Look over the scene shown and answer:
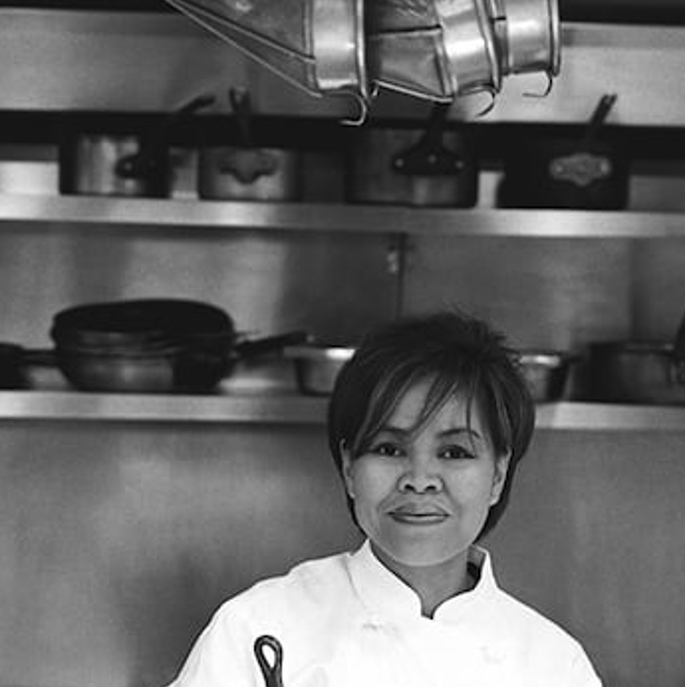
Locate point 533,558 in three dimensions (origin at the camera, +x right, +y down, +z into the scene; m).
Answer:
(0.37, 0.42, 4.28)

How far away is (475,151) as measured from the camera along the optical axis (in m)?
4.04

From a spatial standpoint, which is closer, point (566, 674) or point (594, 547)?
point (566, 674)

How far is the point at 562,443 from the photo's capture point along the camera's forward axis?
4286 millimetres

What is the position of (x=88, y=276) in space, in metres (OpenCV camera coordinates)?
(-0.49, -0.13, 4.29)

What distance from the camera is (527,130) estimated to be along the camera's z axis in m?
4.26

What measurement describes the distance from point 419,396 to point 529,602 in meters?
1.61

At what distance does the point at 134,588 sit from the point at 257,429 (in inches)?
15.3

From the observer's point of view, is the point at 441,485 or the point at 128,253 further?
the point at 128,253

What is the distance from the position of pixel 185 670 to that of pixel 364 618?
9.7 inches

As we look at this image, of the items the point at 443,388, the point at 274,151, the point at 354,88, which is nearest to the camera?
the point at 354,88

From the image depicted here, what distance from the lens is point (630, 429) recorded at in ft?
12.8

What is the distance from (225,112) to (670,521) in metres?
1.16

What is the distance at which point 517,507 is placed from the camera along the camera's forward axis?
428 centimetres

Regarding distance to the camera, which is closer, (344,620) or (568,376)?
(344,620)

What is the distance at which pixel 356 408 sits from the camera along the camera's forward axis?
2775 mm

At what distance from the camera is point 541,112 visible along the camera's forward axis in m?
4.17

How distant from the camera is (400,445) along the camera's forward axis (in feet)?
9.00

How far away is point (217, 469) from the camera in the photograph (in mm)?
4285

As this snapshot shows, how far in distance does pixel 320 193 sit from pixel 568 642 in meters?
1.59

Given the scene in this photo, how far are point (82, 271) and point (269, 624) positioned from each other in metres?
1.61

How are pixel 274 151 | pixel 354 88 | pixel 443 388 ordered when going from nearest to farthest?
pixel 354 88
pixel 443 388
pixel 274 151

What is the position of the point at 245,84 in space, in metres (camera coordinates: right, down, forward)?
(-0.18, -0.49, 4.22)
